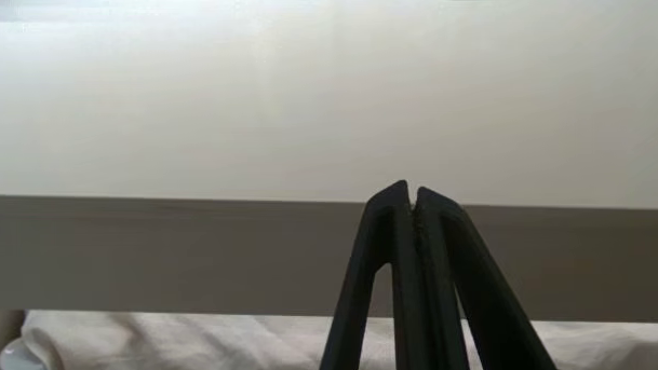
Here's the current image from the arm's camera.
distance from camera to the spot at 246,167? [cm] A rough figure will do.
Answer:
40 cm
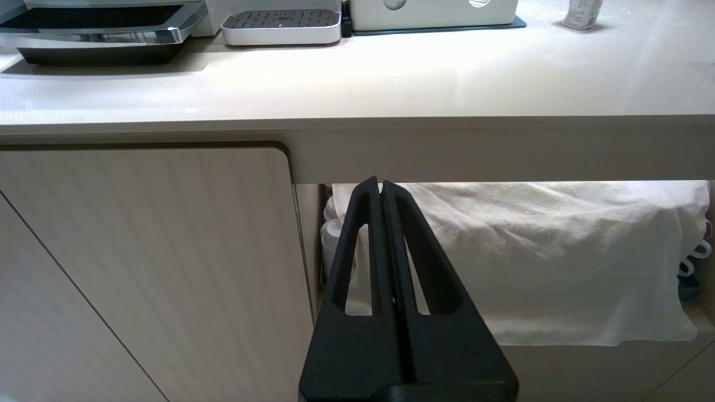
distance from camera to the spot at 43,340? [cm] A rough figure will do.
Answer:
83 cm
